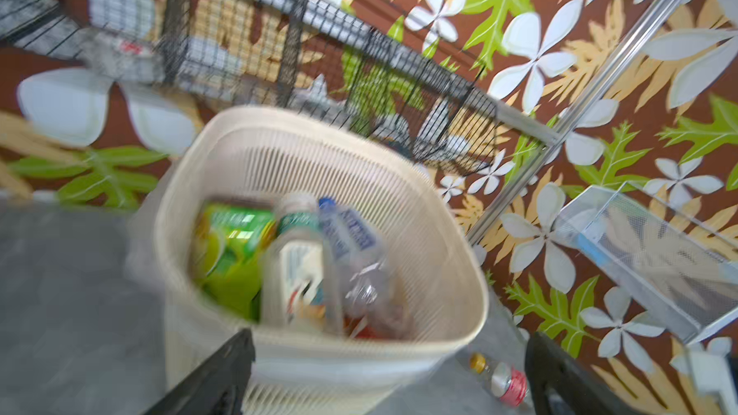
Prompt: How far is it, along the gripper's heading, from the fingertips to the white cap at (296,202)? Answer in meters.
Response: Around 0.183m.

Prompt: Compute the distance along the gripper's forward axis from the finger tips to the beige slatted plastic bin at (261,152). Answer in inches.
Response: Around 9.3in.

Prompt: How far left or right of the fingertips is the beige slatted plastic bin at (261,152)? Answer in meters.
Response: 0.142m left.

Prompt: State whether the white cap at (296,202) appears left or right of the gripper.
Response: Left.

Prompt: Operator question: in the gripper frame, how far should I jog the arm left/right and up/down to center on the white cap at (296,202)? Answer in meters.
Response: 0.091m left, 0.045m down.

